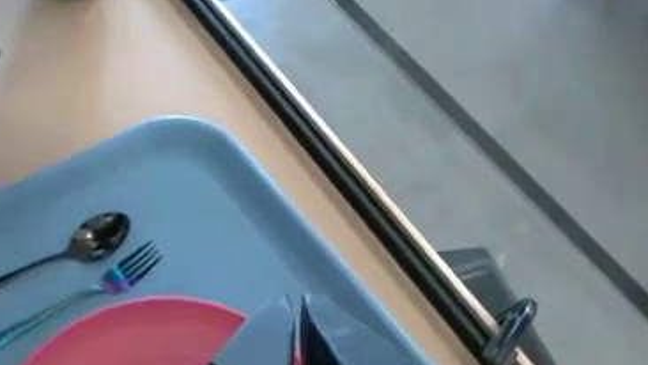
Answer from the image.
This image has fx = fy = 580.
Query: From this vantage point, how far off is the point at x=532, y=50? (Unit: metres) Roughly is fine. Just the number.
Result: 2.51
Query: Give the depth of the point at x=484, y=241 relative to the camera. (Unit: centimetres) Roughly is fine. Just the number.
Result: 186
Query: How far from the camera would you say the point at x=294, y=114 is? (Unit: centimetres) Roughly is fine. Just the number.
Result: 63
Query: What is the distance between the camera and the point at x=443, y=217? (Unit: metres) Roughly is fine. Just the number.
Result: 1.87
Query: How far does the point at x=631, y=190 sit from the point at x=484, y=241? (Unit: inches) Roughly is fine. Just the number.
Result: 27
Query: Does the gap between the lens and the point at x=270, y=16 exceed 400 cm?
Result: no
